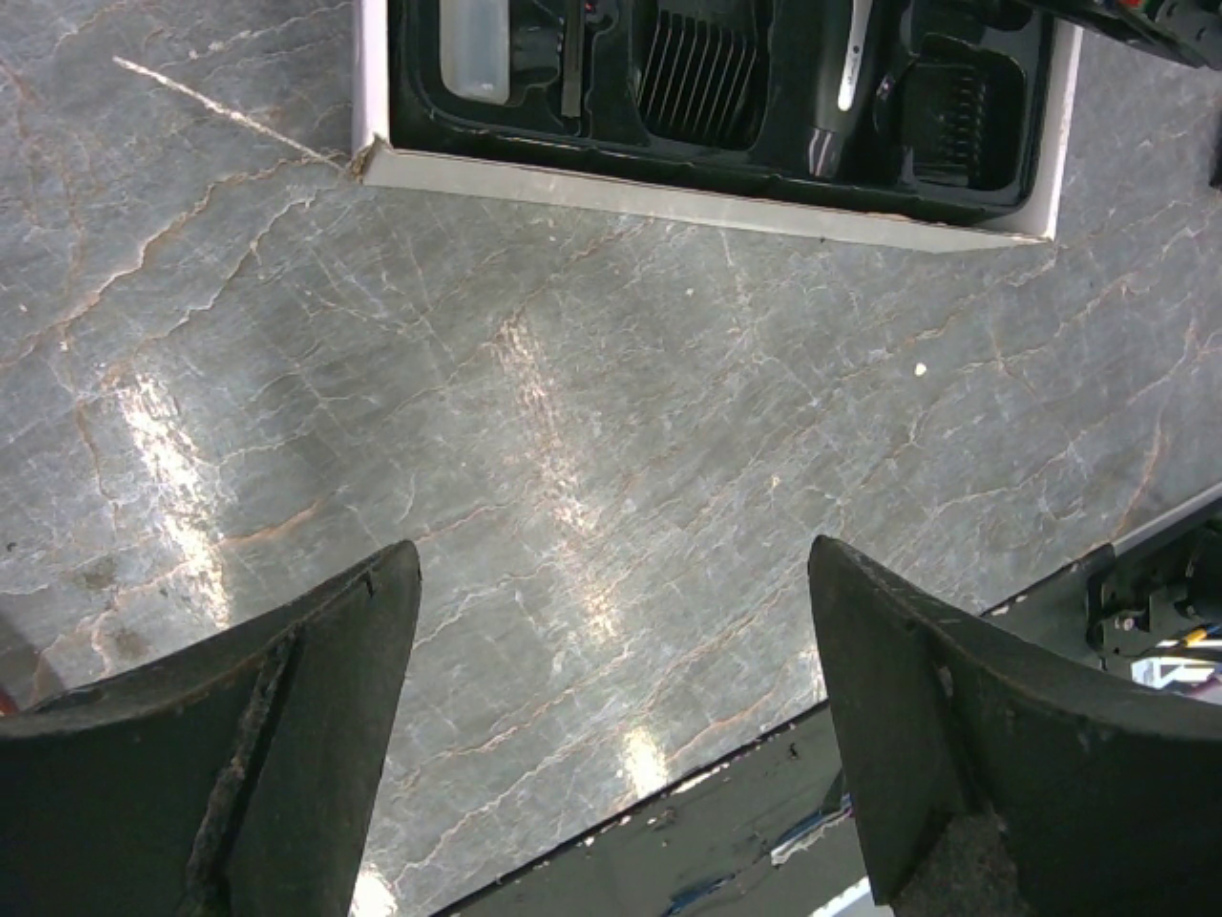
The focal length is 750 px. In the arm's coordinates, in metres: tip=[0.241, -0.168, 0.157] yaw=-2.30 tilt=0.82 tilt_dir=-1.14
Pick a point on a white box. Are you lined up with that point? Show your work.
White box: pixel (379, 163)
Going straight down, the gripper lands at: (463, 458)
Offset right in the image ≈ -0.030 m
Offset up in the image ≈ 0.097 m
Image right, in the arm's axes = (cos(yaw), sin(yaw)) = (cos(-2.30), sin(-2.30)) = (-0.666, -0.746)
Image up, in the arm's axes = (-sin(yaw), cos(yaw)) = (0.746, -0.666)
Move = offset right × image right + offset up × image up = -0.030 × (-0.666, -0.746) + 0.097 × (0.746, -0.666) = (0.092, -0.042) m
Target = tip + move = (0.241, -0.168) + (0.092, -0.042) = (0.333, -0.210) m
Distance to move = √(0.092² + (-0.042)²) = 0.101 m
Lined up (within 0.02 m)? 0.101 ≥ 0.02, so no
